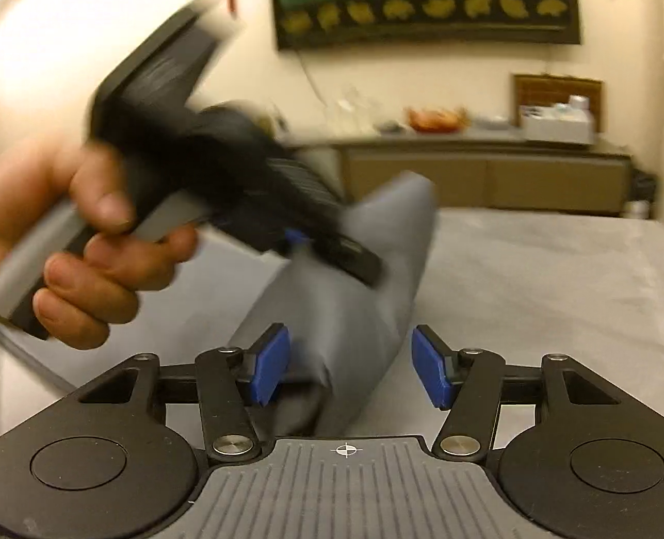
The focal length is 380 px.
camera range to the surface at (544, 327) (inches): 11.5
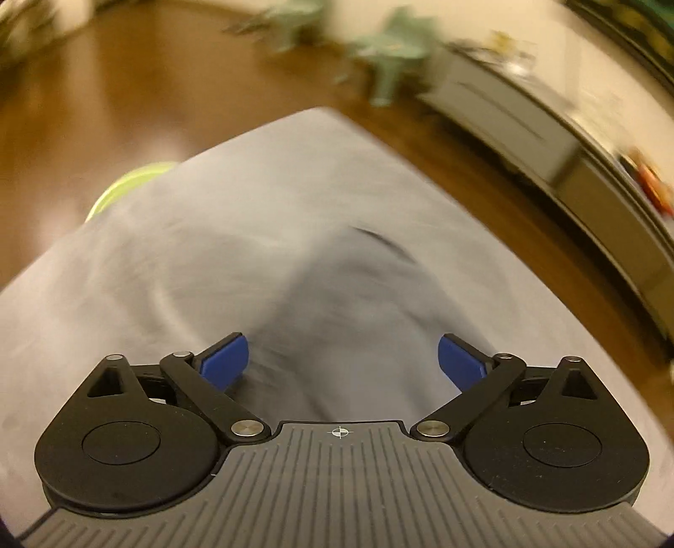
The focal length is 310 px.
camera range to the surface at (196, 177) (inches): 12.6
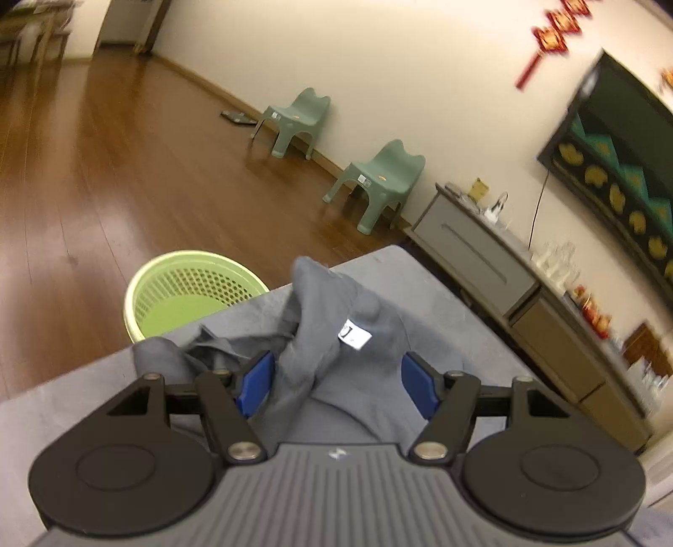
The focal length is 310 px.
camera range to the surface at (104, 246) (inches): 32.1
